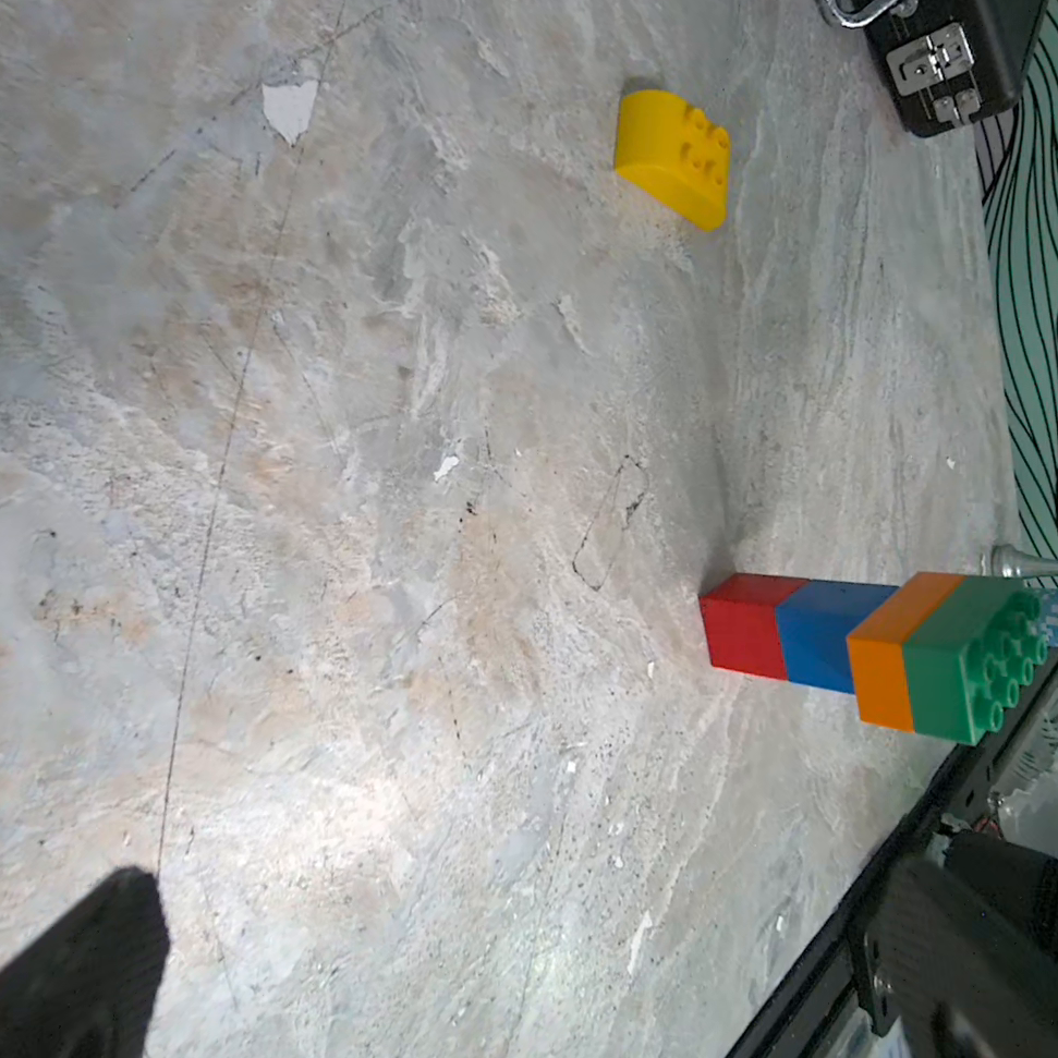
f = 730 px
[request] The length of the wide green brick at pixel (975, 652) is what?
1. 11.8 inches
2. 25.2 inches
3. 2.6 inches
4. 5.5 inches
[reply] 3
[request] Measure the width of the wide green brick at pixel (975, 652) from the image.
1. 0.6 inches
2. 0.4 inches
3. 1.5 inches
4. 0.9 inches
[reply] 3
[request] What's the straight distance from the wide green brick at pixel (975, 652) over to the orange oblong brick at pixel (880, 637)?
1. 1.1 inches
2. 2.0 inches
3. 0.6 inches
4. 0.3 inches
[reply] 1
